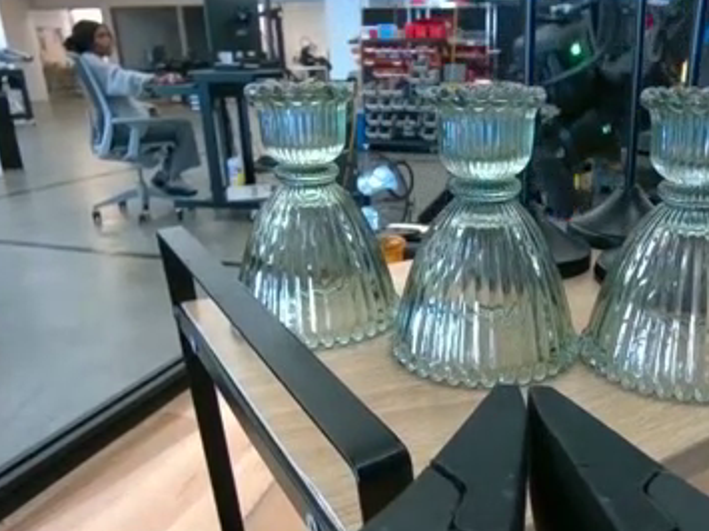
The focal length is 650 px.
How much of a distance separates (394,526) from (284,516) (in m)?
0.307

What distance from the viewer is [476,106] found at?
0.190 m

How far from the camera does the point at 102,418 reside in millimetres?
440

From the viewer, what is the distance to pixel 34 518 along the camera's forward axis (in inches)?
14.65

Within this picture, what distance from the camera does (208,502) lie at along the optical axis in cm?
36.7

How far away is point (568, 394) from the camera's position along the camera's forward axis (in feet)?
0.586

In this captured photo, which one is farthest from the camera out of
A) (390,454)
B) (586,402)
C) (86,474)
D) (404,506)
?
(86,474)

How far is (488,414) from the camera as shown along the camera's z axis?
0.294ft

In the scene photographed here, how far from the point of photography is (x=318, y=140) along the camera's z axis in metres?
0.229

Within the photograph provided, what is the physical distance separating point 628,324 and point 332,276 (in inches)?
4.00

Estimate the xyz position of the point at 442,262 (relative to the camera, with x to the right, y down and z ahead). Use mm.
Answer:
(28, -1, 200)

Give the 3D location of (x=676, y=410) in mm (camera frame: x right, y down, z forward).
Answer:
(89, 40, 166)

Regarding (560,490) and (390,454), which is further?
(390,454)

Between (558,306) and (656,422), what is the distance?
51 mm

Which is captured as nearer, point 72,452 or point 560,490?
point 560,490

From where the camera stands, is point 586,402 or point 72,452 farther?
point 72,452

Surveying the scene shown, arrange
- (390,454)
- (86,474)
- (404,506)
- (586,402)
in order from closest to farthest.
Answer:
(404,506) < (390,454) < (586,402) < (86,474)

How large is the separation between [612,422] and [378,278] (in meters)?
0.103

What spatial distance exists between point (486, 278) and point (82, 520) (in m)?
0.285

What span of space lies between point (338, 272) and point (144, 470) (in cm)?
23.9

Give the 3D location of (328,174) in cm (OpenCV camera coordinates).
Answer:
(-0.8, -3.2, 23.6)

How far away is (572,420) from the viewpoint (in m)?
0.085

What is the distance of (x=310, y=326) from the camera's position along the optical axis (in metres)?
0.225
